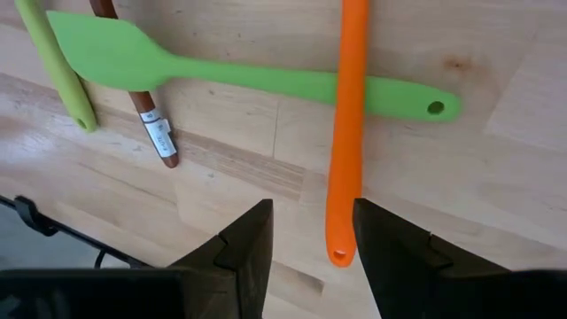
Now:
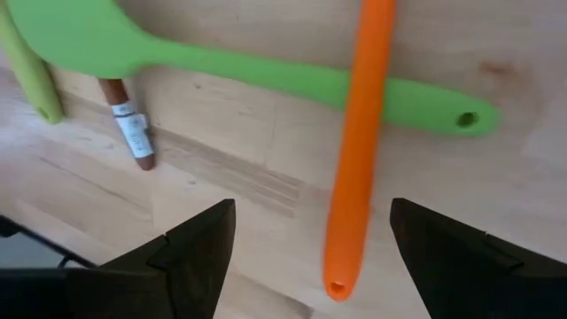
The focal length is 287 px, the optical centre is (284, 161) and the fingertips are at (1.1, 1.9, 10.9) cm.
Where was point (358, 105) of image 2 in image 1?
[344, 101]
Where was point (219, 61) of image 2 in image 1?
[228, 72]
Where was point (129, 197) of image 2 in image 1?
[157, 192]
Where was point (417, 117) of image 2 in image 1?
[395, 108]
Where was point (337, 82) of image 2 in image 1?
[328, 83]
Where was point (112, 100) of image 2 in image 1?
[140, 109]
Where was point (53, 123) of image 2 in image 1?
[90, 131]
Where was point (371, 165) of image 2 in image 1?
[358, 150]
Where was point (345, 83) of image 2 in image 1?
[333, 84]
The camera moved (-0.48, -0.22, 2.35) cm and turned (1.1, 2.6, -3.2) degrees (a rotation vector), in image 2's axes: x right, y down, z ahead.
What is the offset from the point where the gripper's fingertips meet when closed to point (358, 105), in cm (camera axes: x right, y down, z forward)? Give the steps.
In image 1: (344, 101)
Lens distortion: small
Without the rotation = (344, 101) rotated by (-1.1, -2.6, 3.2) degrees = (333, 110)
Parallax in x = 333 − 358 = -25 px
Pixels from centre = 333 − 284 = 49 px
Depth = (focal length × move right − pixels from centre × move ahead) / parallax = (287 × (-0.48) − 49 × 2.35) / (-25) = (-137.76 − 115.15) / (-25) = -252.91 / (-25) = 10.1 cm
Right of the camera = (x − centre x) × depth / focal length = (358 − 284) × 10.1 / 287 = 2.6 cm
Down from the camera = (y − centre y) × depth / focal length = (105 − 161) × 10.1 / 287 = -2.0 cm
Offset = (right, down, depth) − fingertips = (2.6, -2.0, 10.1) − (1.1, 1.9, 10.9) = (1.5, -3.9, -0.8) cm
Between the fingers? no
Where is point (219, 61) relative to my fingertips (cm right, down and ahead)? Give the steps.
In image 1: (228, 72)
Lens distortion: small
Without the rotation = (228, 72) rotated by (-1.1, -2.6, 3.2) degrees = (220, 74)
Parallax in y = 74 − 61 = 13 px
Pixels from centre = 74 − 161 = -87 px
Depth = (focal length × move down − pixels from centre × move ahead) / parallax = (287 × (-0.22) − (-87) × 2.35) / 13 = (-63.14 − (-204.45)) / 13 = 141.31 / 13 = 10.9 cm
Right of the camera = (x − centre x) × depth / focal length = (219 − 284) × 10.9 / 287 = -2.5 cm
Down from the camera = (y − centre y) × depth / focal length = (61 − 161) × 10.9 / 287 = -3.8 cm
Offset = (right, down, depth) − fingertips = (-2.5, -3.8, 10.9) − (1.1, 1.9, 10.9) = (-3.6, -5.7, 0.0) cm
Between the fingers? no
